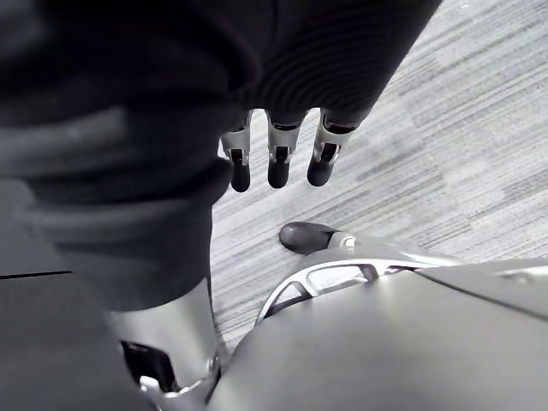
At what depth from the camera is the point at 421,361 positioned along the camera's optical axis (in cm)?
6.4

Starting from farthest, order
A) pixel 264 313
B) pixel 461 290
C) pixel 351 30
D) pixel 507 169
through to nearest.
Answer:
pixel 507 169, pixel 264 313, pixel 461 290, pixel 351 30

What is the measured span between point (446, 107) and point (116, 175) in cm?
62.2

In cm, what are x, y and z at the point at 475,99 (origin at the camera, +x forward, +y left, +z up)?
(49.0, -39.4, 22.2)

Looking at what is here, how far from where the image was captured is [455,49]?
50.4 cm

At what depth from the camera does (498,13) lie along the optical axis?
48.7cm

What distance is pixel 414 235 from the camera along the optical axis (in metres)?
0.50

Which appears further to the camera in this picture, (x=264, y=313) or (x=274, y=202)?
(x=274, y=202)

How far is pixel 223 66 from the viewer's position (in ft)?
0.16

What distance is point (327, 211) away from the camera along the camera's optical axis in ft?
1.76

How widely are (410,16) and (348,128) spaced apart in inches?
2.84

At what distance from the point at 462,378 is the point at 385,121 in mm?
545

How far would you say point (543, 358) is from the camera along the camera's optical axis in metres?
0.07

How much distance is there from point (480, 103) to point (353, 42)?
1.947ft

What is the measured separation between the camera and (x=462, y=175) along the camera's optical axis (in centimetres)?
48.6

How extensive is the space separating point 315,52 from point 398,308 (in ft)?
0.26

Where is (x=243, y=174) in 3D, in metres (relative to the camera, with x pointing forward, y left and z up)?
(0.174, 0.016, 0.028)

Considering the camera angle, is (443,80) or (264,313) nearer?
(264,313)

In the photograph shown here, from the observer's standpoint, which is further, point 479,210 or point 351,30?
point 479,210

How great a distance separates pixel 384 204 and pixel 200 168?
518 millimetres

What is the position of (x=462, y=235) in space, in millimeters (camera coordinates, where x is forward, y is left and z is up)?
(478, -359, -35)

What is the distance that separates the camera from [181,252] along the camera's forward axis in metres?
0.06

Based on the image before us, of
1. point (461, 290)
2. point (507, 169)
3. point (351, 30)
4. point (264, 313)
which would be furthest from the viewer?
point (507, 169)
